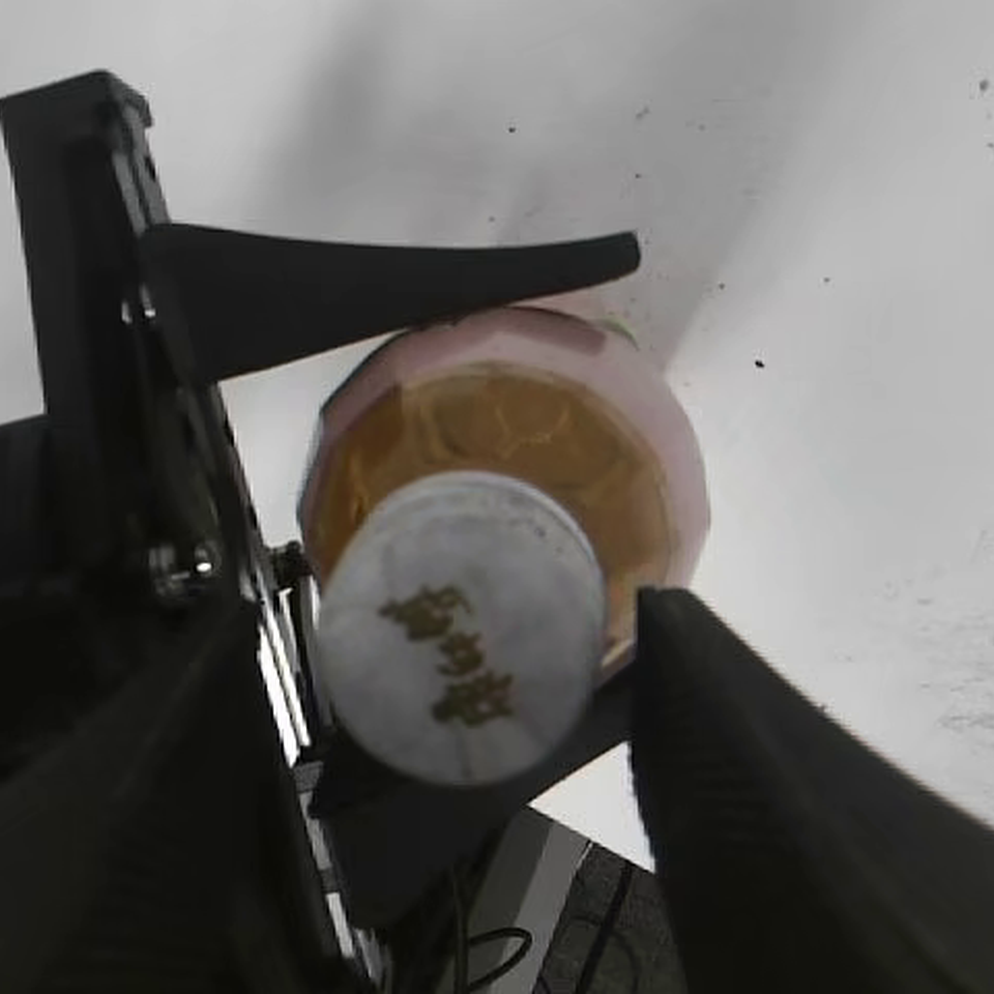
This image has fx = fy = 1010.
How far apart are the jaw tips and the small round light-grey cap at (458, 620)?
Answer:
That's about 1.4 in.
